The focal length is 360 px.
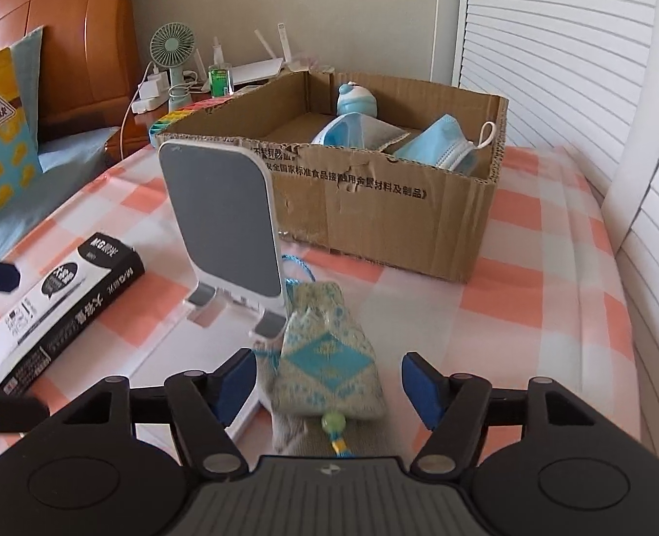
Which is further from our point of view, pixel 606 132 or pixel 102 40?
pixel 102 40

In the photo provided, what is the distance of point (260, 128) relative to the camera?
0.375 m

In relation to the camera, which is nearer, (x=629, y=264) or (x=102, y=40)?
(x=629, y=264)

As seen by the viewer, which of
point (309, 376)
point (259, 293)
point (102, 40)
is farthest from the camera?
point (102, 40)

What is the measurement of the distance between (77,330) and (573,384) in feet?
1.028

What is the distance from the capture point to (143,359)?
19.2cm

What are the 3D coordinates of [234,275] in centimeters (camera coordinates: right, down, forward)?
(-4.8, 0.4, 18.2)

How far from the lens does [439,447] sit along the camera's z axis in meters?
0.060

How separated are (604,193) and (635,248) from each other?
0.116 meters

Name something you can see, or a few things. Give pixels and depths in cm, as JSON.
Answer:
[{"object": "white phone stand", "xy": [226, 232], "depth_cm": 16.2}, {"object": "blue-patterned sachet pouch", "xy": [326, 362], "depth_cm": 15.1}, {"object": "cardboard box", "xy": [392, 193], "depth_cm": 20.0}, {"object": "wooden headboard", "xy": [75, 37], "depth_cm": 61.7}, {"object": "small blue plush", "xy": [355, 98], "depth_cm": 36.8}]

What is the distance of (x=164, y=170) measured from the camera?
0.508 ft

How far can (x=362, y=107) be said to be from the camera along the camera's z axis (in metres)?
0.370

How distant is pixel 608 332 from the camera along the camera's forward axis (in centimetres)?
18.7

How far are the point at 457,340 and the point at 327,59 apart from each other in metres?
0.928

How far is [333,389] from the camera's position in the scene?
0.145m

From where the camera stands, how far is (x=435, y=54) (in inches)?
33.41

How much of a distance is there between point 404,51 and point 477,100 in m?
0.656

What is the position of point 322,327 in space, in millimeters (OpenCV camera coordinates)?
(-3, 27, 161)
